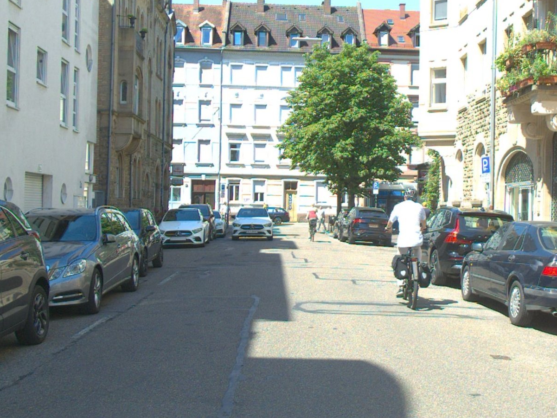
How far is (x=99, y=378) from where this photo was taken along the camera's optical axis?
6.73m

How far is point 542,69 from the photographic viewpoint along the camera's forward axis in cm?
1871

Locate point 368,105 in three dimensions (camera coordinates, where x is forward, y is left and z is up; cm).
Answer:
(4432, -536, 590)

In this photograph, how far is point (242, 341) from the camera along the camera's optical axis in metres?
8.42

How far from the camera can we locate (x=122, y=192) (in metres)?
37.0

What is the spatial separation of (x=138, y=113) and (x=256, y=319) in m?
28.5

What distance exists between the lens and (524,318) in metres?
10.2

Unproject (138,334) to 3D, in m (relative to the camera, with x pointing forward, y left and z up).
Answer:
(8.91, 1.64, -1.40)

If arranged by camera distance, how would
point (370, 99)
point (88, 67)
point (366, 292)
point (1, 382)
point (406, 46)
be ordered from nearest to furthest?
1. point (1, 382)
2. point (366, 292)
3. point (88, 67)
4. point (370, 99)
5. point (406, 46)

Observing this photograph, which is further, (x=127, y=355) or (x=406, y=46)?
(x=406, y=46)

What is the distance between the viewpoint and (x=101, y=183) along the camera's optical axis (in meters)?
34.0

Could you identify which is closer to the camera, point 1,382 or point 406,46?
point 1,382

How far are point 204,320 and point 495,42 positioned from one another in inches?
761

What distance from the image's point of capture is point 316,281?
15.1 meters

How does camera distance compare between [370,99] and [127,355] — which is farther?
[370,99]

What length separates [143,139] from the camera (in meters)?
37.4

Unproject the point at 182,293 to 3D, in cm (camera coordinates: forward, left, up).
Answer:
(1333, 168, -142)

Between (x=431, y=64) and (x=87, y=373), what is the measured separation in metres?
27.7

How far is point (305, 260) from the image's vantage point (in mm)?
21655

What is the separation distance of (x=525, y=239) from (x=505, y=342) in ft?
7.28

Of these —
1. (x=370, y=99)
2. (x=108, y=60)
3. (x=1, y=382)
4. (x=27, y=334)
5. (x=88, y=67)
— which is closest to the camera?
(x=1, y=382)

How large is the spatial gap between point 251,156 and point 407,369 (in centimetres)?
6494

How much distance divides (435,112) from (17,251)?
87.1ft
